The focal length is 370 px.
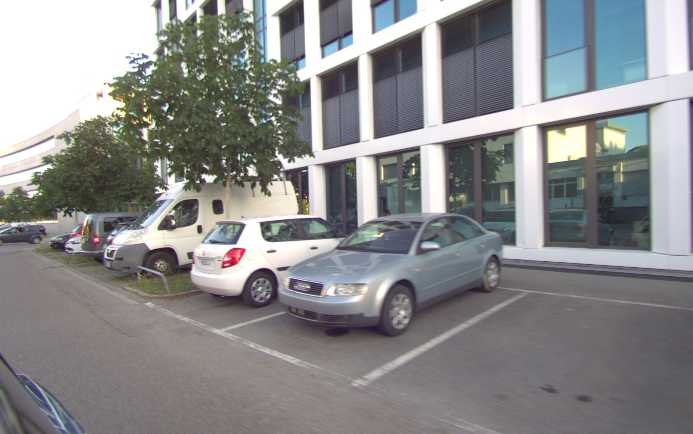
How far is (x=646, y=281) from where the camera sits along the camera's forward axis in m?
6.71

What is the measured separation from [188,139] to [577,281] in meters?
7.86

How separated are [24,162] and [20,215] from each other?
1106 inches

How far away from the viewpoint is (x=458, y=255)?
18.1 feet

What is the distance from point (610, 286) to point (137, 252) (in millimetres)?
9892

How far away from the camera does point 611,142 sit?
827cm

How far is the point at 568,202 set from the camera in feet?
28.9

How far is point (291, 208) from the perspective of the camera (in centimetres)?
1217

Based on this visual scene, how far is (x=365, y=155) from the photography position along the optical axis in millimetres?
12855

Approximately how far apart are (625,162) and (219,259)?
100 ft

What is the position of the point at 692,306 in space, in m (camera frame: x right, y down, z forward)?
(4.71, 1.18, 5.09)

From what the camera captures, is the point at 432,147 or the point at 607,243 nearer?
the point at 607,243

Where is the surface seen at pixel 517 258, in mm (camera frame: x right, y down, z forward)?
(4230, 990, 9260)

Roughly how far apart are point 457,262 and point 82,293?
815 centimetres

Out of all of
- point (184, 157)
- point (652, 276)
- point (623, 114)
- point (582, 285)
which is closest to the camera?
point (582, 285)

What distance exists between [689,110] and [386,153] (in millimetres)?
7382

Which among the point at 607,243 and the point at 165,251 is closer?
the point at 607,243

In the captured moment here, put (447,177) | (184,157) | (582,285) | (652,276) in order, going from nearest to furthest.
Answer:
1. (582,285)
2. (652,276)
3. (184,157)
4. (447,177)

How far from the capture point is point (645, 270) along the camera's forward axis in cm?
756

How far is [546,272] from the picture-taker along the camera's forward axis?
7.90m

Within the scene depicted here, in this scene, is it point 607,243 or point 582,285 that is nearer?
point 582,285

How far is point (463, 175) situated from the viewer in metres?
15.1

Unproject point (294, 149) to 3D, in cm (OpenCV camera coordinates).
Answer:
(-123, -155, 880)
